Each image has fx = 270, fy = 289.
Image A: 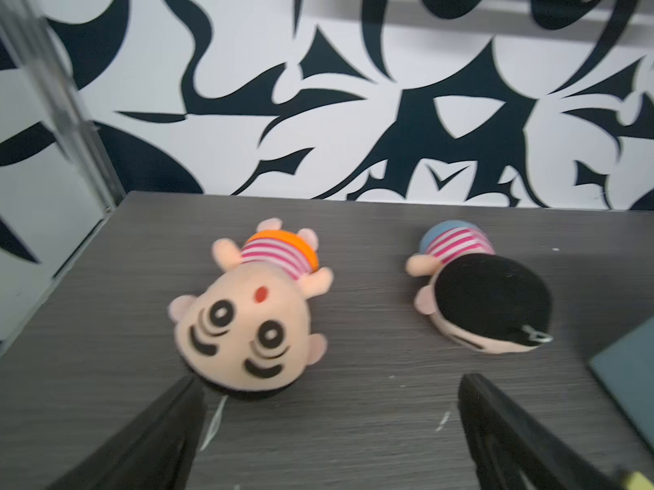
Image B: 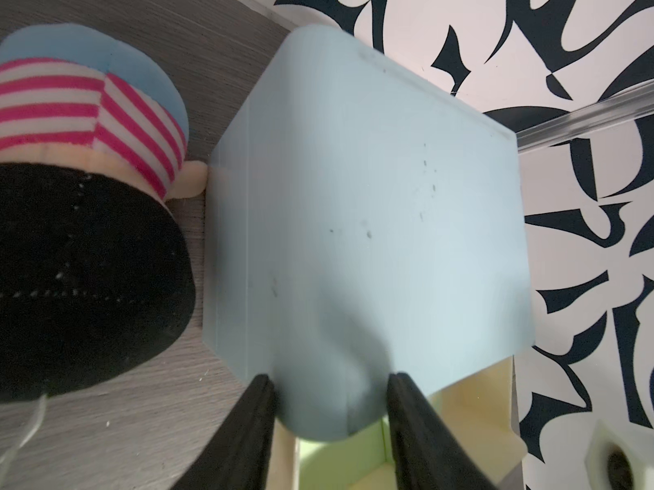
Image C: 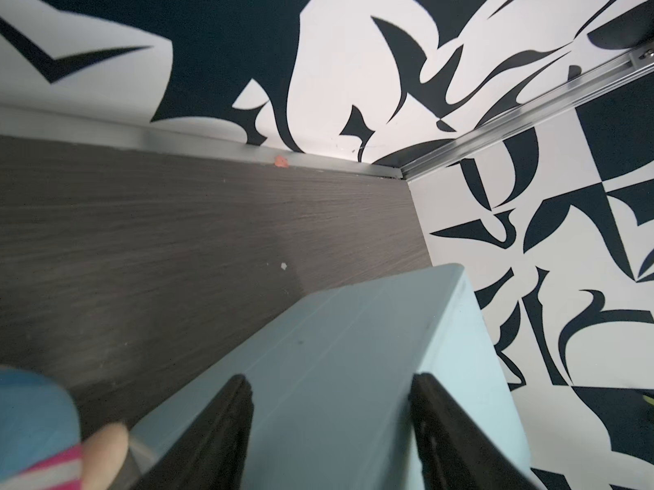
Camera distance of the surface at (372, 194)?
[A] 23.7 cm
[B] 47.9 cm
[B] 47.9 cm
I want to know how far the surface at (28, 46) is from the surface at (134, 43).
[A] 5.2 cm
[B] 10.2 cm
[A] 5.2 cm
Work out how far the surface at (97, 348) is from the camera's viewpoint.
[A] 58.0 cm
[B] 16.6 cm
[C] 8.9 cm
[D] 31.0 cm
[B] 16.6 cm
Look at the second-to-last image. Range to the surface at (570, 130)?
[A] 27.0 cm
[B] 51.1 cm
[B] 51.1 cm
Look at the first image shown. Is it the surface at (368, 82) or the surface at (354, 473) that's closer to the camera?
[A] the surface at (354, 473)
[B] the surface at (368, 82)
[A] the surface at (354, 473)
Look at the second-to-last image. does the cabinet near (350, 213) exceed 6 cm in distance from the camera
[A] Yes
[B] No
[A] Yes
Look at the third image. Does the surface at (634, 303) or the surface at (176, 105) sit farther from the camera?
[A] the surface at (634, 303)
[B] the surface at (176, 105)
[A] the surface at (634, 303)
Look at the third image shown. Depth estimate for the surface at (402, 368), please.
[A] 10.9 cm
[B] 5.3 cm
[A] 10.9 cm
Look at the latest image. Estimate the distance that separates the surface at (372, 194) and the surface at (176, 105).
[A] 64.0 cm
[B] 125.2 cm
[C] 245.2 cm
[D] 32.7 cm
[D] 32.7 cm
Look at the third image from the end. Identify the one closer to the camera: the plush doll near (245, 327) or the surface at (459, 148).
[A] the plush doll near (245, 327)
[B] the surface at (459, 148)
[A] the plush doll near (245, 327)
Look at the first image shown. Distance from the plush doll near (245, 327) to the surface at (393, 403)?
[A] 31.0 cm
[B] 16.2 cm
[B] 16.2 cm
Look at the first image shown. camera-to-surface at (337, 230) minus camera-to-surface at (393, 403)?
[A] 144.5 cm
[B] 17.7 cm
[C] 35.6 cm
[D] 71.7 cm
[B] 17.7 cm
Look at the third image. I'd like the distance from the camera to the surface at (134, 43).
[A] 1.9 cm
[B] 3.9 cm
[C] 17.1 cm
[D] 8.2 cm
[C] 17.1 cm
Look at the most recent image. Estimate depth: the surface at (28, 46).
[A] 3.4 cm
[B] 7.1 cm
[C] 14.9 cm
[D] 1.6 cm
[C] 14.9 cm
